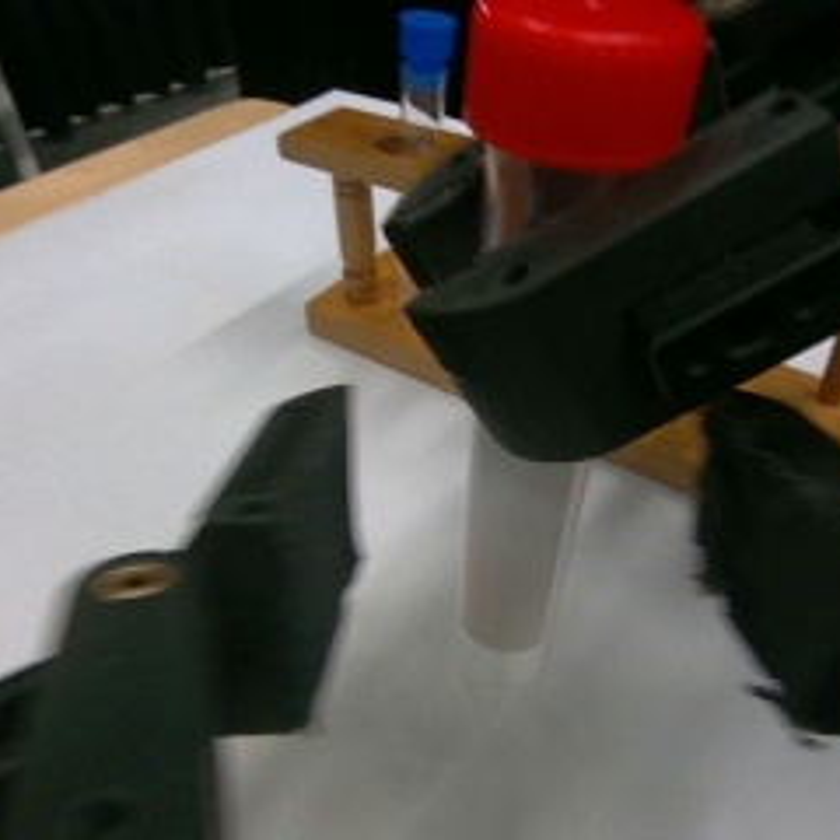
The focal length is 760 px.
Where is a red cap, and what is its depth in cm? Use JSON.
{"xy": [586, 64], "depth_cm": 5.4}
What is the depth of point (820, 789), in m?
0.180
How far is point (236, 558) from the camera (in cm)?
9.0
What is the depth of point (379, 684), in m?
0.202
